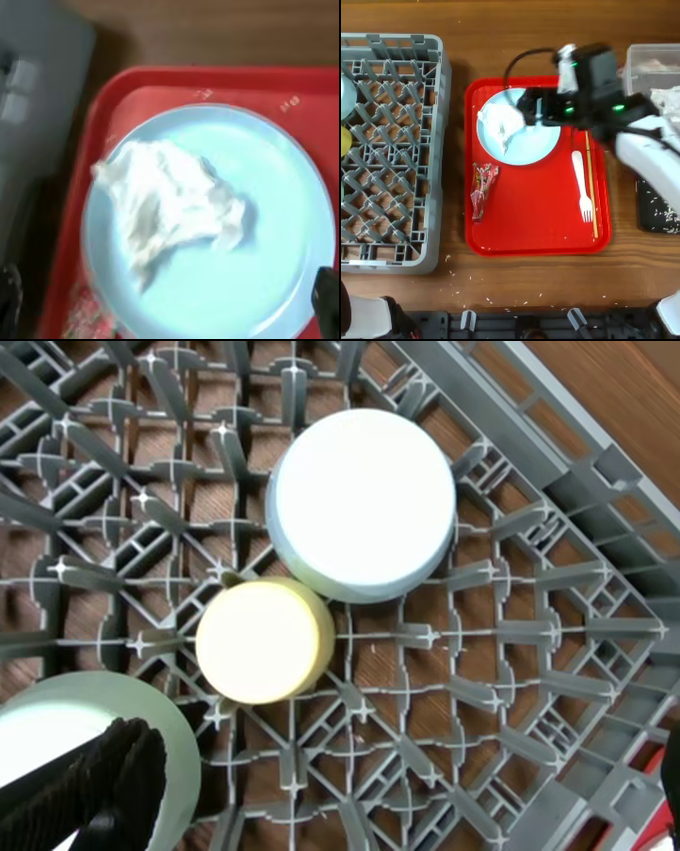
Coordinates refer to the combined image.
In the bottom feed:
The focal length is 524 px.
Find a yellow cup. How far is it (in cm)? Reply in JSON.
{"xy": [267, 642], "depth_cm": 24.5}
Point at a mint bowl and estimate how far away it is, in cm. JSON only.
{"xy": [362, 502], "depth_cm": 28.5}
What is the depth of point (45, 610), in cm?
31.8
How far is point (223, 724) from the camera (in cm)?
33.7
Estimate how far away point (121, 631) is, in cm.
33.3
